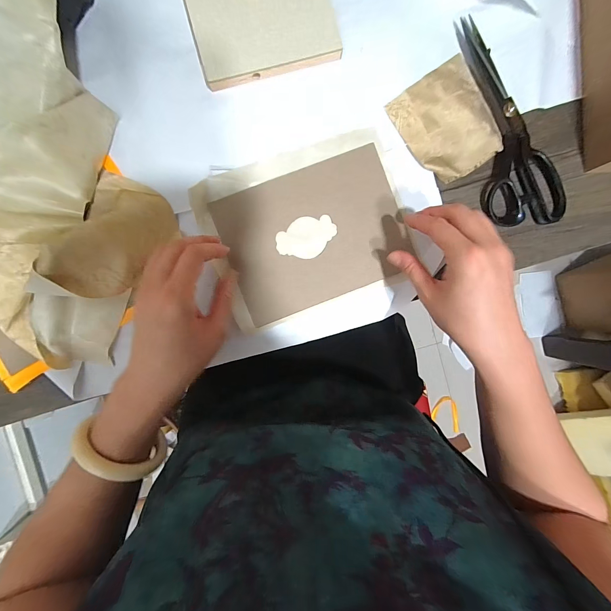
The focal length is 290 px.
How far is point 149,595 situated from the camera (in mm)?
149

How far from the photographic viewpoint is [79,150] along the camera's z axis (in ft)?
0.920

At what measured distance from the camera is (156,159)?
0.328 m

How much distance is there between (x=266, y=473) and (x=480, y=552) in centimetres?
13.7

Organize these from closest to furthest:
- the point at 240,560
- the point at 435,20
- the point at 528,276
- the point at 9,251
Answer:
the point at 240,560 < the point at 9,251 < the point at 435,20 < the point at 528,276

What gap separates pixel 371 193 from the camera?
13.21 inches

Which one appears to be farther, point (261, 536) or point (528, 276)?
point (528, 276)

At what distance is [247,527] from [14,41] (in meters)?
0.426

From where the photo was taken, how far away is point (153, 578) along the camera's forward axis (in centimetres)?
15.5

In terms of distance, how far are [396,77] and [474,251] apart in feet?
0.793

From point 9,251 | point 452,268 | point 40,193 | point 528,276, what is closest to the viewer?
point 452,268

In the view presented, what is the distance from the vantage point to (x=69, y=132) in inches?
10.59

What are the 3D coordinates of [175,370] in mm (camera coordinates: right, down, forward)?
(-104, 52, 233)

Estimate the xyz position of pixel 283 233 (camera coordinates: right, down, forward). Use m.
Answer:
(-0.025, -0.082, 0.334)

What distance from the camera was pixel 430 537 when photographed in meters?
0.177

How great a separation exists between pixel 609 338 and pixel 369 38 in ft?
4.183

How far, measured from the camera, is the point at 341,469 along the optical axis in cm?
21.4

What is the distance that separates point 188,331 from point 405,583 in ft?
0.688

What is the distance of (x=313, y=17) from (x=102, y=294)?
1.207 feet

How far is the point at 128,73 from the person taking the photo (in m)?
0.328

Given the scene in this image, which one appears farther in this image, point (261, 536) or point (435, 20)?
point (435, 20)

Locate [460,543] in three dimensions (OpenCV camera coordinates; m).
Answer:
(0.092, 0.140, 0.172)

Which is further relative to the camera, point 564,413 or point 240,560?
point 564,413
